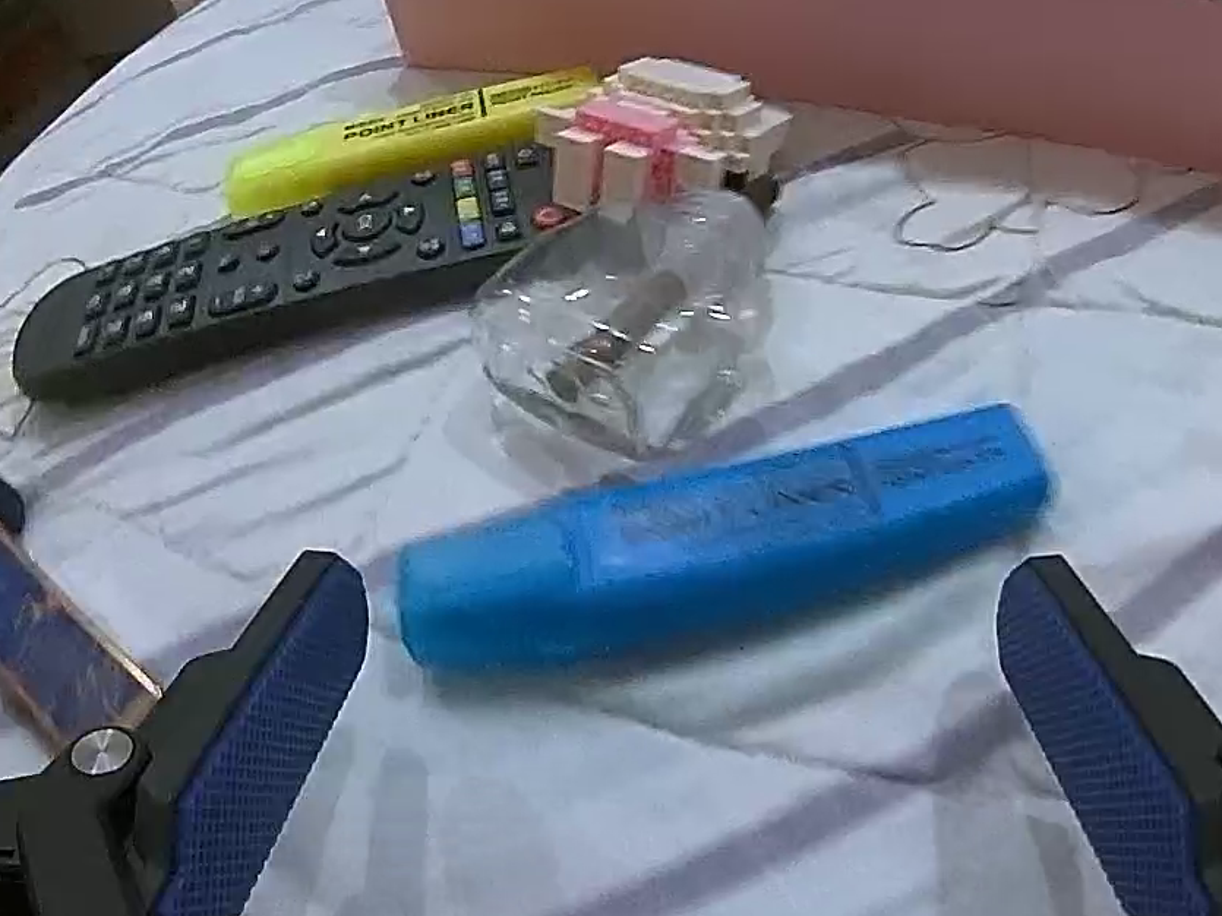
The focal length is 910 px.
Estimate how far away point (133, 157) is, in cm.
25.5
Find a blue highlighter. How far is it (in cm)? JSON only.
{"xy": [725, 533], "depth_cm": 12.9}
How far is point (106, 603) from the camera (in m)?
0.141
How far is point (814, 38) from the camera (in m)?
0.214
